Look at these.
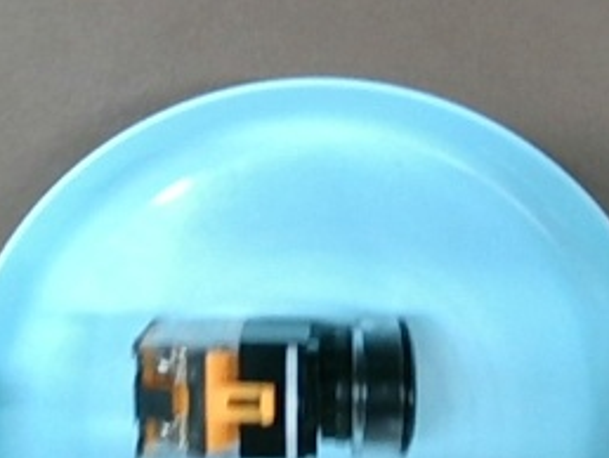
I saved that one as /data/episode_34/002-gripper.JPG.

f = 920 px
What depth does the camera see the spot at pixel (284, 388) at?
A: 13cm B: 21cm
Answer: B
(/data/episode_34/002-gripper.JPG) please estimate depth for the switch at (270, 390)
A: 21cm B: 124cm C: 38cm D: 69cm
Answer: A
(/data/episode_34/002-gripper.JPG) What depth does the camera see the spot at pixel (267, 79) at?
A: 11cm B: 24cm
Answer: B
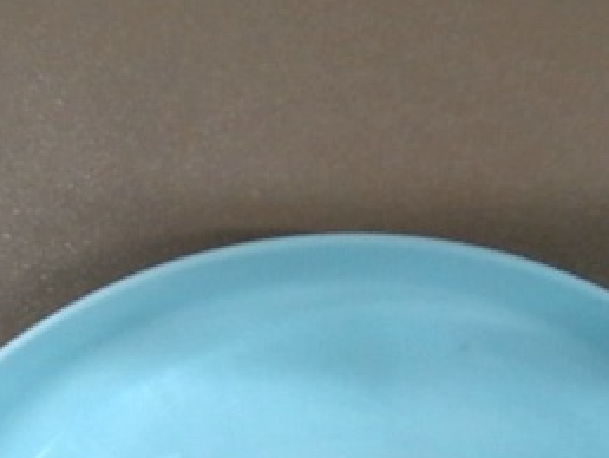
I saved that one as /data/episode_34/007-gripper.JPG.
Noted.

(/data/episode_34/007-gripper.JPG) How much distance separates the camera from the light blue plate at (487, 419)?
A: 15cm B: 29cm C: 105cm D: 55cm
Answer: A
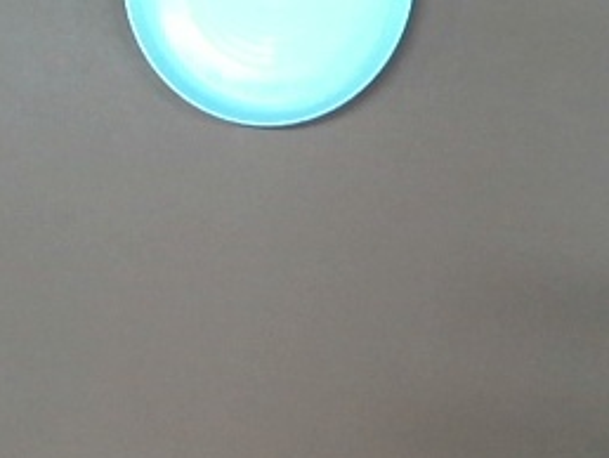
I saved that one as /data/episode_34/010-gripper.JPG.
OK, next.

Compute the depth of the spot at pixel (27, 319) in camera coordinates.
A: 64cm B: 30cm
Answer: A
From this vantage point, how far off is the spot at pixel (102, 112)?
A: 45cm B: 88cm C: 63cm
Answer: C
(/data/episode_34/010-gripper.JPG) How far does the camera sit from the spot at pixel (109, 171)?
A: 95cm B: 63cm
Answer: B
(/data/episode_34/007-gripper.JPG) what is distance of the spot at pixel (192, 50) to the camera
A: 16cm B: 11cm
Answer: A
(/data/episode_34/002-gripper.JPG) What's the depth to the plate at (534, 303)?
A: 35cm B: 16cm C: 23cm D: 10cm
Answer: C
